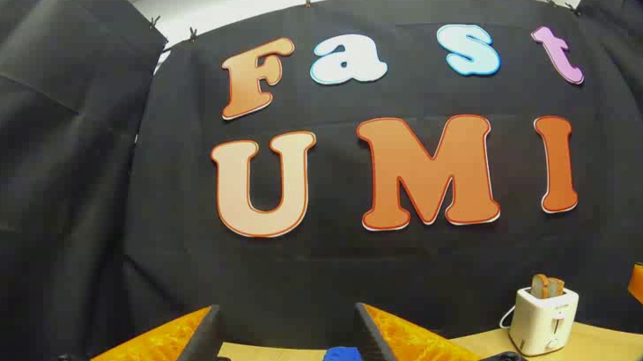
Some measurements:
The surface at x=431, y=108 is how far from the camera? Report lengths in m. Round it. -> 0.65 m
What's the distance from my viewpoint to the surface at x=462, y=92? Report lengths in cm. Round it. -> 64 cm
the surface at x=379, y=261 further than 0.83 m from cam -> No
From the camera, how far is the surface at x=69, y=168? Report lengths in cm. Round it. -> 51 cm
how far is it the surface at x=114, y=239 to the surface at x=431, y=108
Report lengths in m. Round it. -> 0.93 m
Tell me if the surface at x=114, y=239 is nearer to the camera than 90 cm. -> Yes
